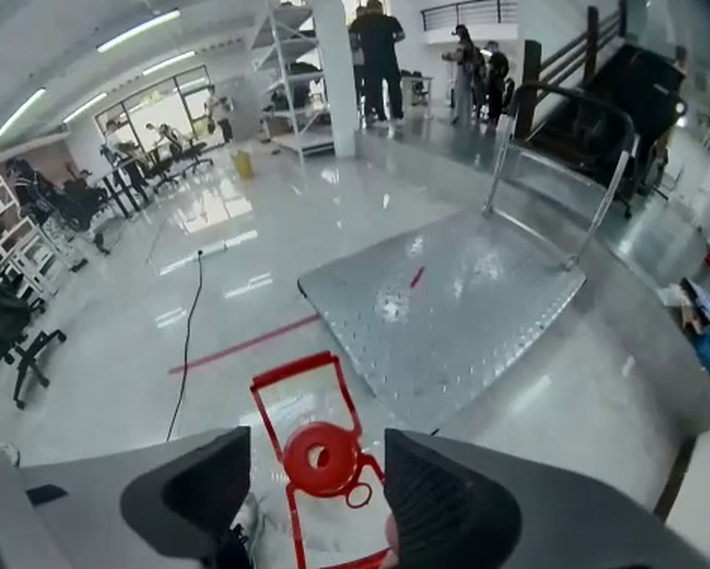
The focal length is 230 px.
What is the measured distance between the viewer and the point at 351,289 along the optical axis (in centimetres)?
73.9

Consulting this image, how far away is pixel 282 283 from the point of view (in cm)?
105.2

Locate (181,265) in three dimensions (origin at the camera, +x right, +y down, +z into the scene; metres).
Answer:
(-1.120, -0.160, 1.244)

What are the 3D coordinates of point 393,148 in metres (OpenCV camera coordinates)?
(0.374, -1.253, 2.014)

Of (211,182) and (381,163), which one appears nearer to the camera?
(381,163)

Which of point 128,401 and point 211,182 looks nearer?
point 128,401

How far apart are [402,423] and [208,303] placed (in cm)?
101.1

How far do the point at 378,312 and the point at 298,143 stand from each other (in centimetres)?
272.6

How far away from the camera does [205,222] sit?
1.684 m

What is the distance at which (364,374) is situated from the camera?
52.4 centimetres

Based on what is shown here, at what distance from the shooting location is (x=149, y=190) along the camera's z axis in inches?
119.64

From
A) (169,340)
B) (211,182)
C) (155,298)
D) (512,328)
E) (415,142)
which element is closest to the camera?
(512,328)

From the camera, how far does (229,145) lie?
16.844 ft

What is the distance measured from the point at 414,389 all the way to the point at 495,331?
30.8 centimetres

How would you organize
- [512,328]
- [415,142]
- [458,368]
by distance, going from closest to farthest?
[458,368], [512,328], [415,142]

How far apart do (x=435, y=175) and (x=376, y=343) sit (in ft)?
5.222

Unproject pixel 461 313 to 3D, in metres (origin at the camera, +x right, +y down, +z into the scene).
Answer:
(0.315, 0.080, 0.656)

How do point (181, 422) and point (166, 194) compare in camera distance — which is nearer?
point (181, 422)

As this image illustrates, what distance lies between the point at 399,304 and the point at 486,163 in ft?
4.775

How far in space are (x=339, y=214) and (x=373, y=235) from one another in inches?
13.81

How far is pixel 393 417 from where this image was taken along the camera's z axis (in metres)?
0.444

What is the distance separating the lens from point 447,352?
56.2 centimetres

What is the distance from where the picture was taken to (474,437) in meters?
0.571
